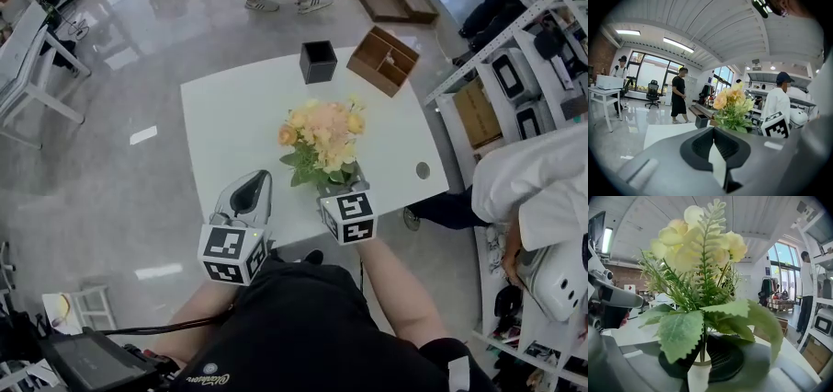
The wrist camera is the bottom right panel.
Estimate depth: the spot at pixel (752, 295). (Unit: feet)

10.2 feet.

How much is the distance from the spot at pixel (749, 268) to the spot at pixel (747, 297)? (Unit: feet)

5.1 feet.

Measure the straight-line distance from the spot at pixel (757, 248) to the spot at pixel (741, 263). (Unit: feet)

3.7 feet.

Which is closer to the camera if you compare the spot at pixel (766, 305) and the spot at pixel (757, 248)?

The spot at pixel (757, 248).

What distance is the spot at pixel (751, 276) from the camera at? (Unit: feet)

10.3 feet.

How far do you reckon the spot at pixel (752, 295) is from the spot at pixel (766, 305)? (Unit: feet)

2.7 feet.

